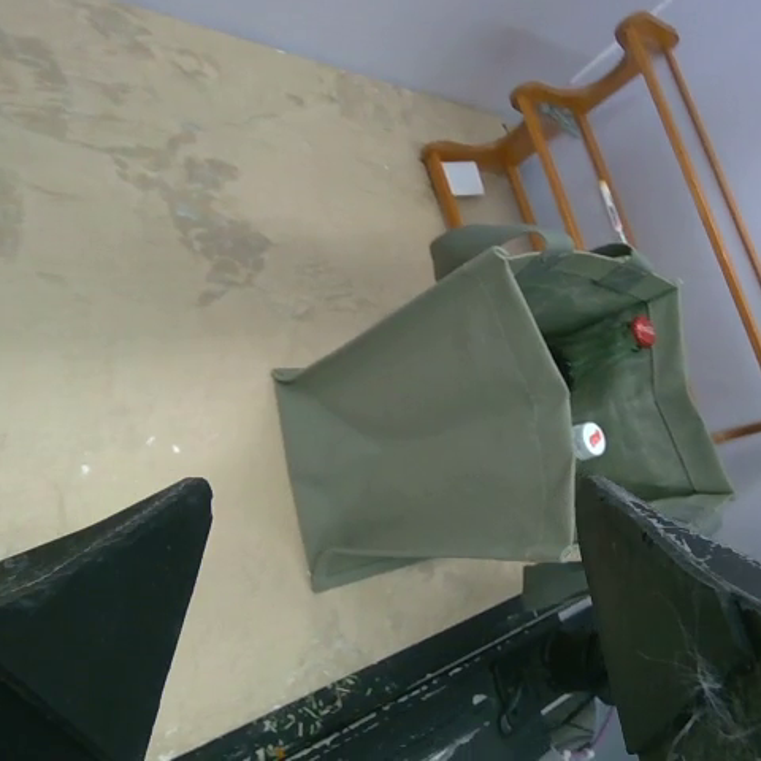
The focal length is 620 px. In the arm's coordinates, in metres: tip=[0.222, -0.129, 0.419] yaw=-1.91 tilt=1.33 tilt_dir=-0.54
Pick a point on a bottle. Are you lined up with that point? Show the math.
Bottle: pixel (588, 436)
Where the gripper would land if lowered straight down: (58, 606)
Gap right in the image ≈ 0.337 m
Gap up in the image ≈ 0.140 m
Image right, in the arm's axes = (cos(yaw), sin(yaw)) = (cos(-1.91), sin(-1.91)) = (-0.333, -0.943)
Image up, in the arm's axes = (-sin(yaw), cos(yaw)) = (0.943, -0.333)
Move = gap right × image right + gap up × image up = 0.337 × (-0.333, -0.943) + 0.140 × (0.943, -0.333) = (0.020, -0.364) m
New position = tip + move = (0.222, -0.129) + (0.020, -0.364) = (0.242, -0.493) m
Length of the move = √(0.020² + (-0.364)²) = 0.365 m
Lined up (within 0.02 m)? 0.365 ≥ 0.02, so no
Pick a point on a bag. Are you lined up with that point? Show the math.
Bag: pixel (427, 432)
Where the gripper would land if lowered straight down: (58, 606)
Gap right in the image ≈ 0.204 m
Gap up in the image ≈ 0.130 m
Image right, in the arm's axes = (cos(yaw), sin(yaw)) = (cos(-1.91), sin(-1.91)) = (-0.333, -0.943)
Image up, in the arm's axes = (-sin(yaw), cos(yaw)) = (0.943, -0.333)
Move = gap right × image right + gap up × image up = 0.204 × (-0.333, -0.943) + 0.130 × (0.943, -0.333) = (0.055, -0.236) m
New position = tip + move = (0.222, -0.129) + (0.055, -0.236) = (0.277, -0.365) m
Length of the move = √(0.055² + (-0.236)²) = 0.242 m
Lined up (within 0.02 m)? 0.242 ≥ 0.02, so no
